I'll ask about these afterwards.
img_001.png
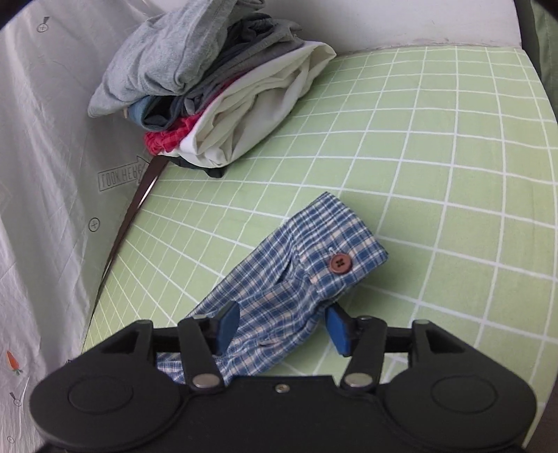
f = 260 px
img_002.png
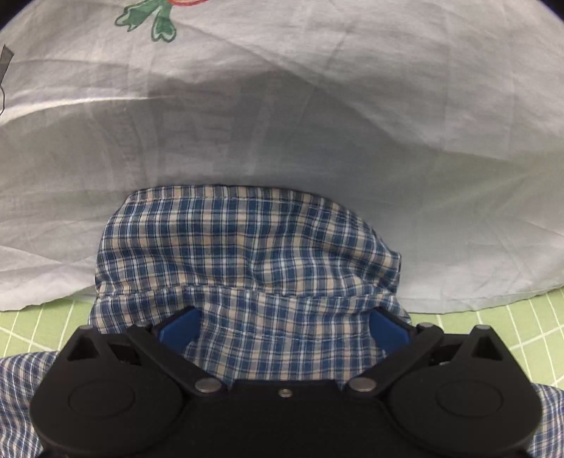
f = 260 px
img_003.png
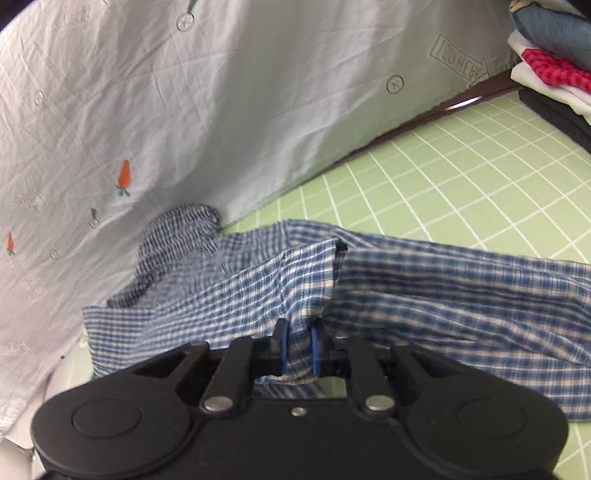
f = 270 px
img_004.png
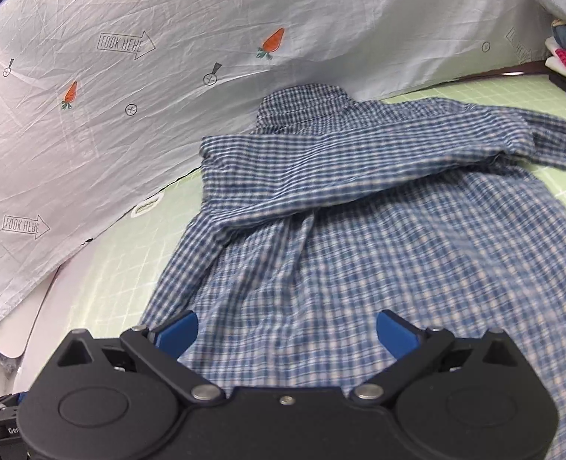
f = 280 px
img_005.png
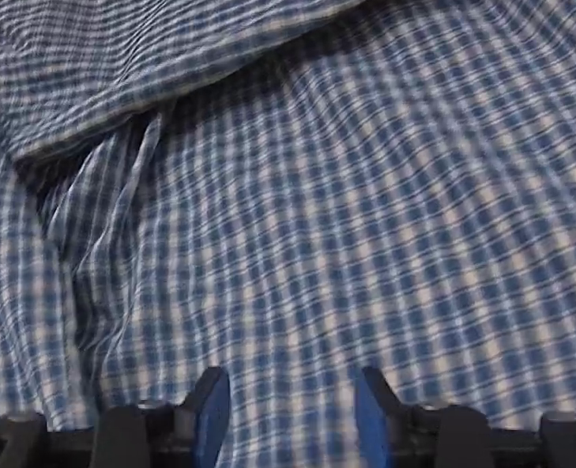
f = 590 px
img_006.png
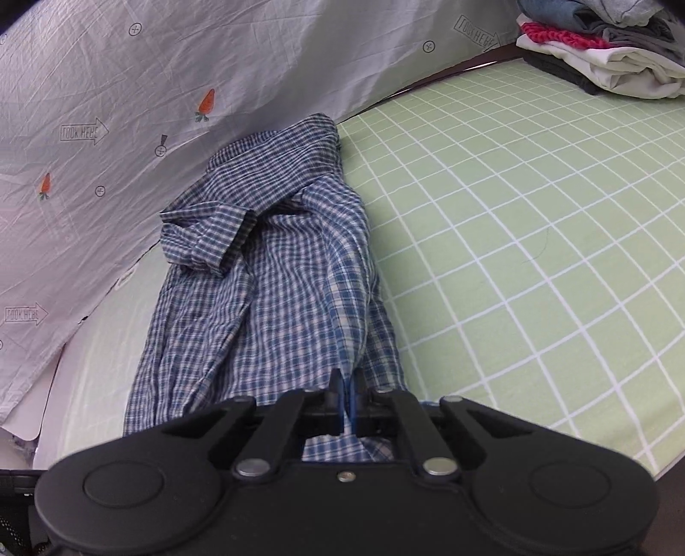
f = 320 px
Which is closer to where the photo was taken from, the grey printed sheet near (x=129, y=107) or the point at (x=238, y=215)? point at (x=238, y=215)
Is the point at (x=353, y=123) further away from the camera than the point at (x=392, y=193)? yes
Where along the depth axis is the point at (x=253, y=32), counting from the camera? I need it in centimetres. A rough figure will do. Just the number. 41
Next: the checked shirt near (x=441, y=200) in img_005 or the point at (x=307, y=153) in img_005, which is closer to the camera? checked shirt near (x=441, y=200) in img_005
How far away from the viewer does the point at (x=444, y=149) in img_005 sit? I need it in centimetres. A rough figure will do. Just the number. 22
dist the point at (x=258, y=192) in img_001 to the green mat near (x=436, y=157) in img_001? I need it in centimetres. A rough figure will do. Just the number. 19
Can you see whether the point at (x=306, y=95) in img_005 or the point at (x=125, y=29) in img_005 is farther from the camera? point at (x=125, y=29) in img_005
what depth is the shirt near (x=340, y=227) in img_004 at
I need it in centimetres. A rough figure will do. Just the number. 27
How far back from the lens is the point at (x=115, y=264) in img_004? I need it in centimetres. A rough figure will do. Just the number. 43
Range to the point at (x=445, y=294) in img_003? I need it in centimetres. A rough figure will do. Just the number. 17
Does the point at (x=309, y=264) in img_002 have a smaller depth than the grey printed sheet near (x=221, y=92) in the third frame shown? yes
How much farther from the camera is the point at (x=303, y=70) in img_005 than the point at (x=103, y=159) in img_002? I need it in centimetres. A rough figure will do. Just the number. 19
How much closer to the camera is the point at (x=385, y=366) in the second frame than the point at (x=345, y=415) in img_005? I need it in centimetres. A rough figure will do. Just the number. 12
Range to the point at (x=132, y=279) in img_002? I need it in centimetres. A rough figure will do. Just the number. 11
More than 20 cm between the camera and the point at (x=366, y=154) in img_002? no
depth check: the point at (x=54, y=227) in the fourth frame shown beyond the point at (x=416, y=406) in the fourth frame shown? yes
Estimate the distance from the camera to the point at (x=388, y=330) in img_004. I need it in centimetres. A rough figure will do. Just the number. 11
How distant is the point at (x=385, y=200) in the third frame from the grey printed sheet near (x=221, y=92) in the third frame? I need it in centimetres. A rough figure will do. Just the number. 25
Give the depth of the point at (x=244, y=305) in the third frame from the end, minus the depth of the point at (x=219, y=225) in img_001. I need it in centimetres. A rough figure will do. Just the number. -7
